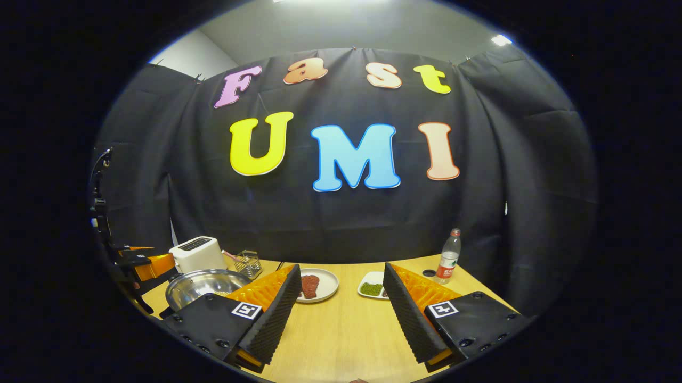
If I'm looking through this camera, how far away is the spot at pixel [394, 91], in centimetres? 65.7 cm
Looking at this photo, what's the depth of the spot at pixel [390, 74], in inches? 25.9 in
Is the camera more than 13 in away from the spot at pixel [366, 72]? yes
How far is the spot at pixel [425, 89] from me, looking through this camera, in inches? 25.5 in
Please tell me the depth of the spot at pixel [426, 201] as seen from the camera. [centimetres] 67.3 cm
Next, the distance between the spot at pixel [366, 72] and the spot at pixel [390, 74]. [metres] 0.130 m
